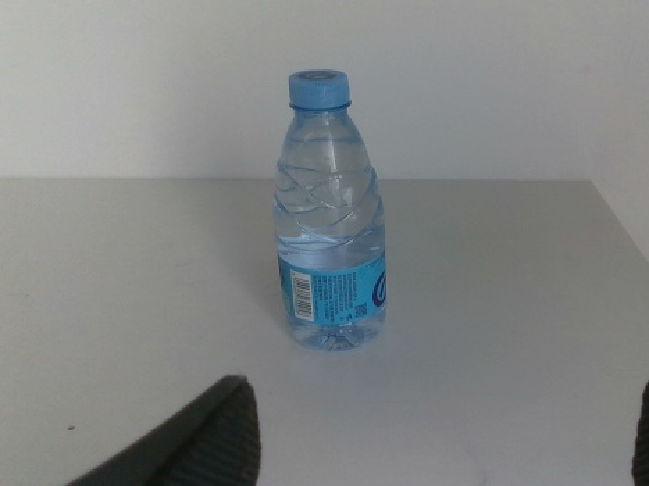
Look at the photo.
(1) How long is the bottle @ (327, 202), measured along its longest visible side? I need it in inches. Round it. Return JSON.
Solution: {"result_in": 6}
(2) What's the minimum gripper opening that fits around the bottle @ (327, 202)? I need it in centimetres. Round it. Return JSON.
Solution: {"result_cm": 6}
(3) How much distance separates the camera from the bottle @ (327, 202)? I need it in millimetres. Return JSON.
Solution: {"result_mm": 351}
